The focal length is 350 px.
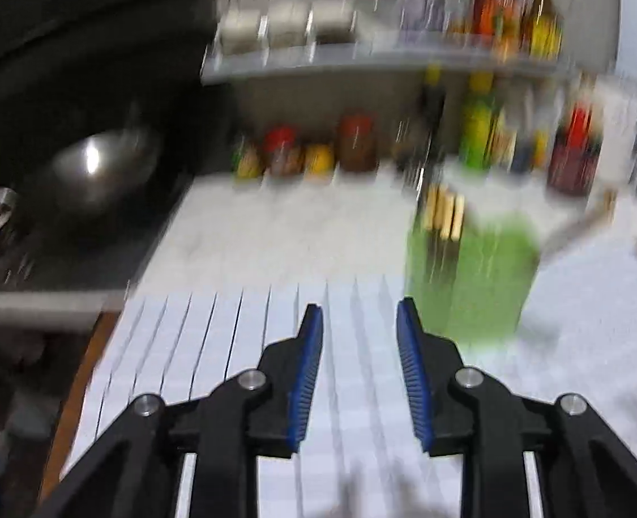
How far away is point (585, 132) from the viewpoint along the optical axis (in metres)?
0.531

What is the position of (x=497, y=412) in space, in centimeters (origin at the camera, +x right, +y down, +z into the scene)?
(3.8, 3.5, 6.4)

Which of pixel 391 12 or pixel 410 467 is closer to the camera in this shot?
pixel 410 467

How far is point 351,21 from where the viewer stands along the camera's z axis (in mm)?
558

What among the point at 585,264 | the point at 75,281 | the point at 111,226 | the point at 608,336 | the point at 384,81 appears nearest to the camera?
the point at 608,336

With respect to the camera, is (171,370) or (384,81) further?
(384,81)

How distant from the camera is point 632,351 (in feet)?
1.005

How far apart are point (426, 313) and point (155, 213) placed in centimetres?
60.6

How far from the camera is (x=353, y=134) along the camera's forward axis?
0.713 m

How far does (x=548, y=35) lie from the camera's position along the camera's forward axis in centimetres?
51.1

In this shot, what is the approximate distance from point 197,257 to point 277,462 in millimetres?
385

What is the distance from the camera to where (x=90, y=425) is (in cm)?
31.2

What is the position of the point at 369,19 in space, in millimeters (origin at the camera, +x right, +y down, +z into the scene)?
(88, -461, 554)

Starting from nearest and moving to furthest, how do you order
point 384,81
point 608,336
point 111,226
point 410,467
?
point 410,467 < point 608,336 < point 111,226 < point 384,81

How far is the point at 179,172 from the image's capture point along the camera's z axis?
2.660ft

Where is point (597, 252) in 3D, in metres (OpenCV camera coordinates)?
(0.494, -0.001, 0.476)

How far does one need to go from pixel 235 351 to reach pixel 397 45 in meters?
0.593

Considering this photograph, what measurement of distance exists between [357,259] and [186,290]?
270 millimetres

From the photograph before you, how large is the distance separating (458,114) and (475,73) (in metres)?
0.116

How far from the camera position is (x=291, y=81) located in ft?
2.314

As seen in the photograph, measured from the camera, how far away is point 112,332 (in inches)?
17.24

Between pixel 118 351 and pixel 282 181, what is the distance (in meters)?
0.516
